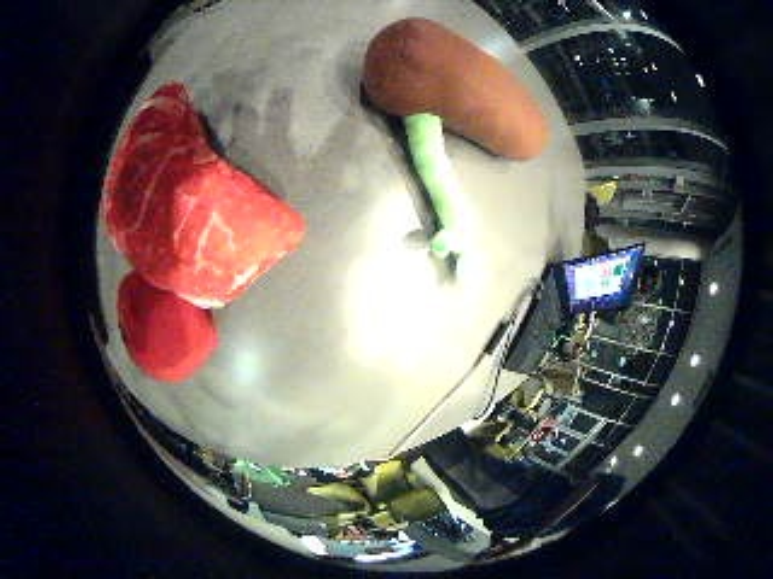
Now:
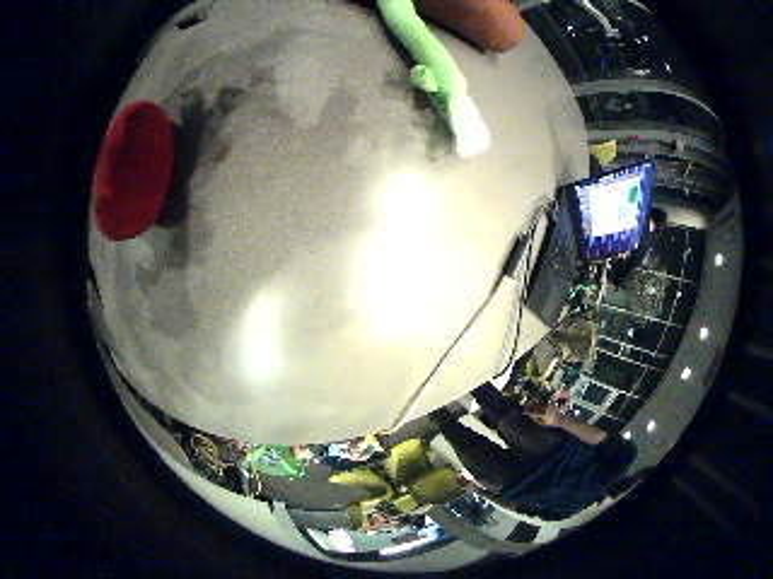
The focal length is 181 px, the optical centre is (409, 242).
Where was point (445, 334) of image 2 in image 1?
[434, 398]
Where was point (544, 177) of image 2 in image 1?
[536, 261]
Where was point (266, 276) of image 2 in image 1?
[320, 382]
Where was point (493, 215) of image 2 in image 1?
[482, 315]
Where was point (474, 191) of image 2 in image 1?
[468, 304]
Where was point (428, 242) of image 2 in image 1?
[428, 348]
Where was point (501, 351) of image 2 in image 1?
[479, 404]
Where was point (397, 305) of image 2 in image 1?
[402, 387]
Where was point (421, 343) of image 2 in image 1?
[416, 406]
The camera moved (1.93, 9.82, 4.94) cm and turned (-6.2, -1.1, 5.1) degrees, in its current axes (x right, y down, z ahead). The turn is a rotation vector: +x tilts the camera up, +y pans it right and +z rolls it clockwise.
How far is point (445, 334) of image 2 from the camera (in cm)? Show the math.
In image 1: (434, 398)
Lens distortion: too large to triangulate
Estimated depth ≈ 17.8 cm
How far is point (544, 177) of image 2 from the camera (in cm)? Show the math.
In image 1: (536, 261)
Lens distortion: too large to triangulate
Estimated depth ≈ 26.4 cm
